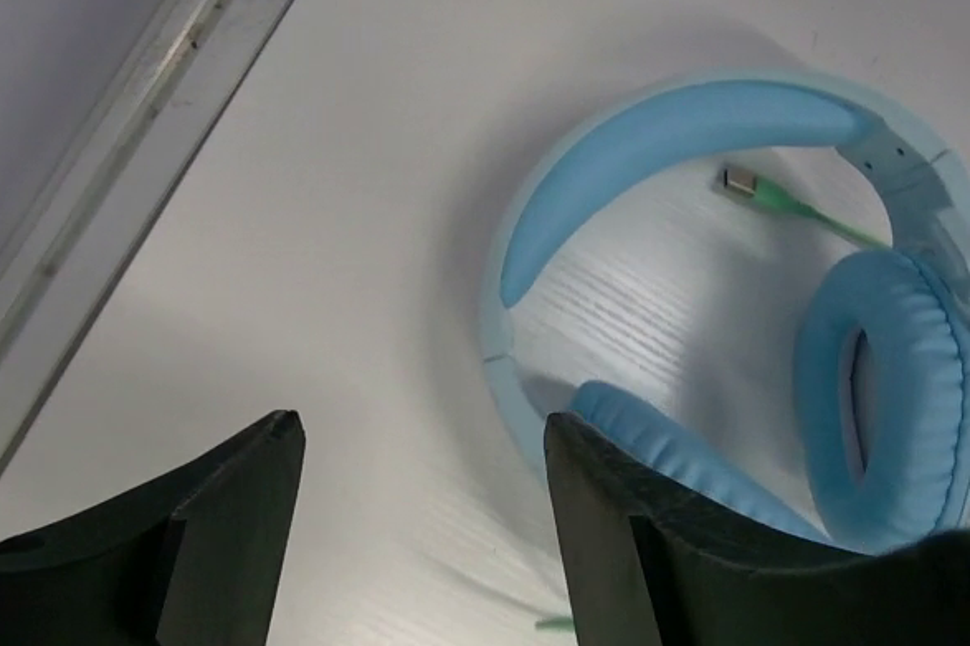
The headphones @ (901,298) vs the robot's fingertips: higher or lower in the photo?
In the photo, the headphones @ (901,298) appears higher than the robot's fingertips.

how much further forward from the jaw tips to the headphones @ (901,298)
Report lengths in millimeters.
The remaining forward travel before the fingers are even with the headphones @ (901,298) is 67 millimeters.

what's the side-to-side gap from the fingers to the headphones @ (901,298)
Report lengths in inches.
The left/right displacement of the headphones @ (901,298) relative to the tool tip is 6.2 inches to the right.

